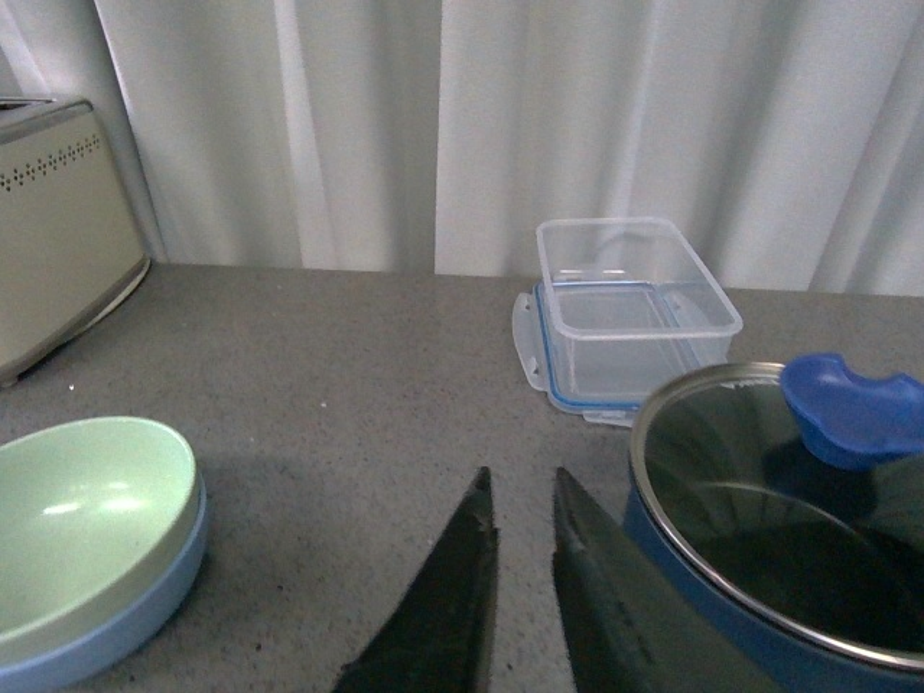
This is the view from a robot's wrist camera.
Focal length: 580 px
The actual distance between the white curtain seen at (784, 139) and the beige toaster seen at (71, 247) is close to 641 mm.
